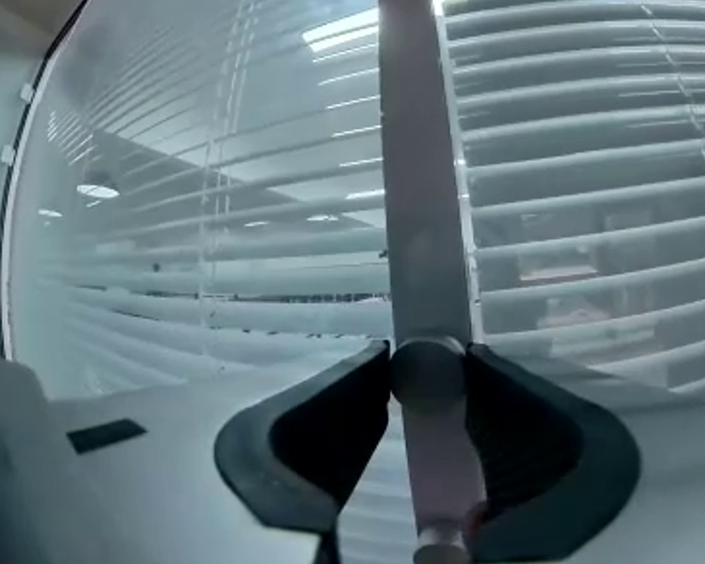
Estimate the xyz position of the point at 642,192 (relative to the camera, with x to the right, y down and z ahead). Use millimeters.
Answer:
(132, -33, 89)

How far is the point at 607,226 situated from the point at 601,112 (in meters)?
0.060

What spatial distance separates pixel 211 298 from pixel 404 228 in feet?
0.555

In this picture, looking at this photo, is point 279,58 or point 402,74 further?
point 279,58

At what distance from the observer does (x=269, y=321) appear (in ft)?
0.657

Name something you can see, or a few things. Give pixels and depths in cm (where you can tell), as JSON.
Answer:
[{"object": "small round blind knob", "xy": [425, 377], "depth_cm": 11.4}, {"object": "slats", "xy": [673, 151]}]

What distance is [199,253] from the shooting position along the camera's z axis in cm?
22.9

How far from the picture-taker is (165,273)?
9.88 inches

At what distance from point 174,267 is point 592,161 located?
303 millimetres

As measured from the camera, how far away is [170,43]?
258 millimetres

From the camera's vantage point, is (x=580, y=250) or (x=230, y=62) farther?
(x=230, y=62)

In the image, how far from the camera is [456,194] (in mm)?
109

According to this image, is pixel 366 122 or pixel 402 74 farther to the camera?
pixel 366 122

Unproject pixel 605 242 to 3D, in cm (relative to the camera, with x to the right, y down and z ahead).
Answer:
(11.2, -1.1, 10.0)

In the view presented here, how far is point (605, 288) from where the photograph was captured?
0.101m

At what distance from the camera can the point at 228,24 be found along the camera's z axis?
0.714 feet

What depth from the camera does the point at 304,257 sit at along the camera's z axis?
0.612 ft

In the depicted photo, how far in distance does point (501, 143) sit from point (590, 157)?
45 millimetres
